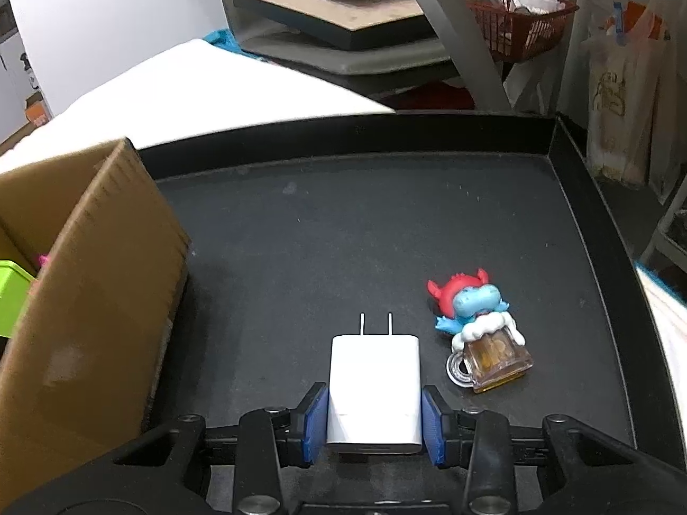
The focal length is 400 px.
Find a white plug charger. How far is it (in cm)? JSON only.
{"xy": [374, 371], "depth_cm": 13.5}
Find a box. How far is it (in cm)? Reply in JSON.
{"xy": [72, 386], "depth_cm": 10.9}
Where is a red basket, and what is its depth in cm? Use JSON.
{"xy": [515, 37], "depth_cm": 39.7}
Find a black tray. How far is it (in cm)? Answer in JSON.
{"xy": [312, 223], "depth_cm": 23.2}
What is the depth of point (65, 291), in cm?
11.1
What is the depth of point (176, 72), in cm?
45.1
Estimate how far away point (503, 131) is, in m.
0.247
